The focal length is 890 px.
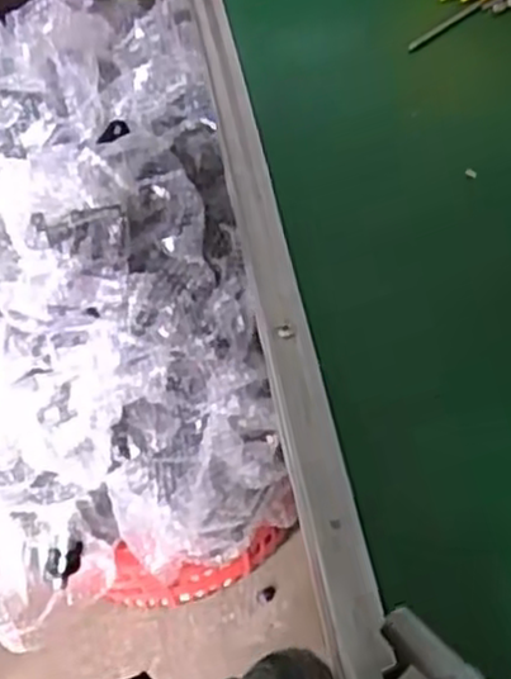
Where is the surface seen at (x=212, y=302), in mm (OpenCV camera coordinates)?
(-36, -32, 753)

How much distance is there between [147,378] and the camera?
2.267 ft

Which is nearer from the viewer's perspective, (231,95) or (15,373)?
(231,95)

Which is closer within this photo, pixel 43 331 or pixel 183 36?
pixel 43 331

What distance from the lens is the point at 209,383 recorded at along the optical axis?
74.3 cm

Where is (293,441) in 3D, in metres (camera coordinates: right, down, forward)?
(0.015, 0.040, 0.352)

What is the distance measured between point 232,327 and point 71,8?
0.373 m

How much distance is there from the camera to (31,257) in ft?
2.175

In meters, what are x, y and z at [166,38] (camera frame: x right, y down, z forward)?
(-0.076, -0.261, 0.774)

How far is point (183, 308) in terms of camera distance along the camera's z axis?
2.400 feet

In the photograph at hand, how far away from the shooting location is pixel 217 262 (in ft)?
2.535

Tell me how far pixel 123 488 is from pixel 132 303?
159 mm

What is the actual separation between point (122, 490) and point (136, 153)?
10.95 inches

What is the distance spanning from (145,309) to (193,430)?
114 millimetres

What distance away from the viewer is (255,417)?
75.4 centimetres

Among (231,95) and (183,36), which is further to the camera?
(183,36)

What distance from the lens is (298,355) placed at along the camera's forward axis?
0.374 metres

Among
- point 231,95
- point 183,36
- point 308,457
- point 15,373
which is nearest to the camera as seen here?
point 308,457

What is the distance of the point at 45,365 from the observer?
69.7 cm

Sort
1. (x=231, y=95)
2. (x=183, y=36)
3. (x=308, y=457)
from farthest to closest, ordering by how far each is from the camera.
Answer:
1. (x=183, y=36)
2. (x=231, y=95)
3. (x=308, y=457)

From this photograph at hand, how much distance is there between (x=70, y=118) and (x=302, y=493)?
510 mm

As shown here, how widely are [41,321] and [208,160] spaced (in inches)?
9.01

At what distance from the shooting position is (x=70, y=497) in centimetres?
76.5
